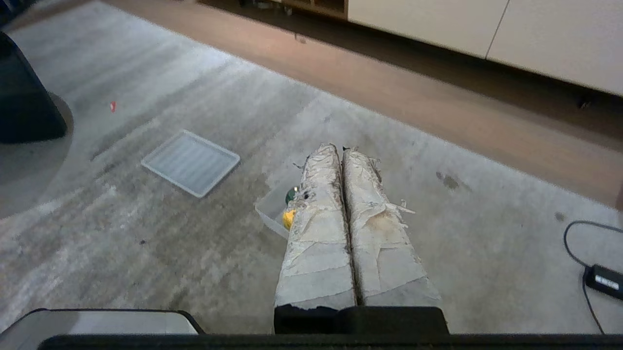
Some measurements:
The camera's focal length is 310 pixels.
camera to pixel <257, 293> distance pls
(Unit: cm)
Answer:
Approximately 72.0 cm.
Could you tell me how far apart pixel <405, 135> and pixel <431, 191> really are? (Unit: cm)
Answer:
Approximately 23.0 cm.
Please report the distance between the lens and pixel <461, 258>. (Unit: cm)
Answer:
Approximately 75.3 cm.
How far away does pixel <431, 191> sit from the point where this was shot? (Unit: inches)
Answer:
Approximately 34.7 in.
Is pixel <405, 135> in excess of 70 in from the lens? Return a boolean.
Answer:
False
